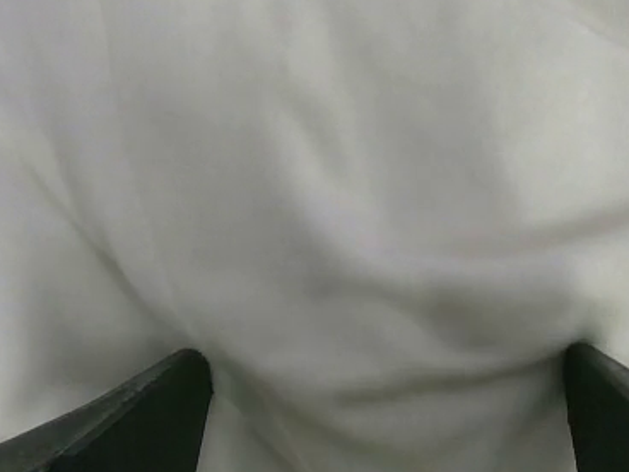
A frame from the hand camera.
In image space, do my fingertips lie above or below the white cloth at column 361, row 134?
below

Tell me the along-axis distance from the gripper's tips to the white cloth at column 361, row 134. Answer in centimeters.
2.9 centimeters

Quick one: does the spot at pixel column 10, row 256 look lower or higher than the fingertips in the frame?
higher

